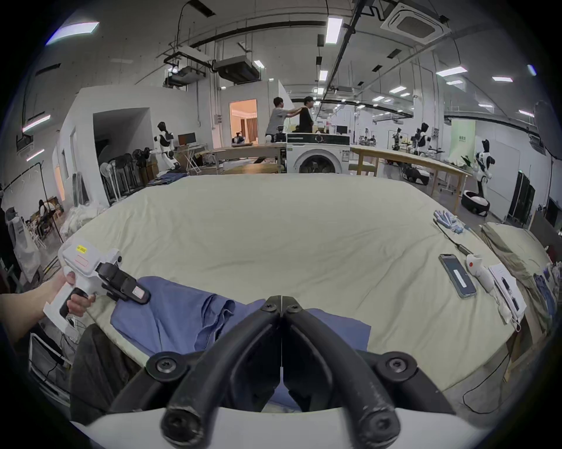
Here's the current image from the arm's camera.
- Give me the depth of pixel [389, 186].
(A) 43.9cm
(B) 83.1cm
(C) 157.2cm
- B
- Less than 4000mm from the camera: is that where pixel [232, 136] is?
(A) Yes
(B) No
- B
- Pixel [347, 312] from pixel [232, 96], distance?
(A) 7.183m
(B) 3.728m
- A
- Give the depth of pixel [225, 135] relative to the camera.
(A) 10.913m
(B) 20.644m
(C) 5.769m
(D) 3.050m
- C
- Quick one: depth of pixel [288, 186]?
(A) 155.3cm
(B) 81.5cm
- B
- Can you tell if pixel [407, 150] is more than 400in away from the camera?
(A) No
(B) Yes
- A
